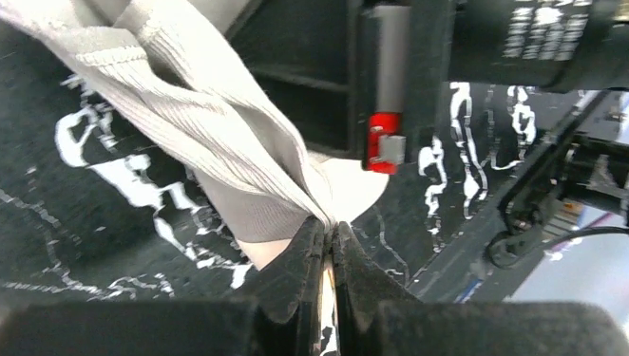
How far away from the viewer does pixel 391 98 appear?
113 mm

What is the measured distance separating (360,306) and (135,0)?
0.370 ft

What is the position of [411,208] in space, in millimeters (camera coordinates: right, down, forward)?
(66, 21, 277)

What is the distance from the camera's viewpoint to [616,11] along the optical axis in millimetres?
96

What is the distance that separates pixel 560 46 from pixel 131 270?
181 mm

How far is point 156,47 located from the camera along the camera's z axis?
0.416 feet

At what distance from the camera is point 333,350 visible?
271 mm

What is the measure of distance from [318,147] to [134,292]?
0.112m

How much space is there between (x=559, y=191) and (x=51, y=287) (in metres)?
0.392

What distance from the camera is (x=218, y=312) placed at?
3.3cm

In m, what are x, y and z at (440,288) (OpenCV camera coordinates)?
(0.101, 0.089, 0.325)

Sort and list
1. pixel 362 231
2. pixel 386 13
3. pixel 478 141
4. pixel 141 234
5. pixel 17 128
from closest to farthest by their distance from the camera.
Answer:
1. pixel 386 13
2. pixel 17 128
3. pixel 141 234
4. pixel 362 231
5. pixel 478 141

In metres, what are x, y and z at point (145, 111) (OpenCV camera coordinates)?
(-0.051, -0.020, 0.125)

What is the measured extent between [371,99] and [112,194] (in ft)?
0.382

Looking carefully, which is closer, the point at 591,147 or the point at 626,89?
the point at 626,89

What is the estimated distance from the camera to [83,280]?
0.173 metres

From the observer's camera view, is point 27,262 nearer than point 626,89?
No

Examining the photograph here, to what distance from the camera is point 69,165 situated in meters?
0.159

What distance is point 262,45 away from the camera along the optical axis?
0.138 metres

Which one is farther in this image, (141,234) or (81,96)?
(141,234)

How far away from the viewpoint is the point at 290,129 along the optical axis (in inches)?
5.46

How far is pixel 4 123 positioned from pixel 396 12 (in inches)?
5.37

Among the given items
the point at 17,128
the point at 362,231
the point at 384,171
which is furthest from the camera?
the point at 362,231
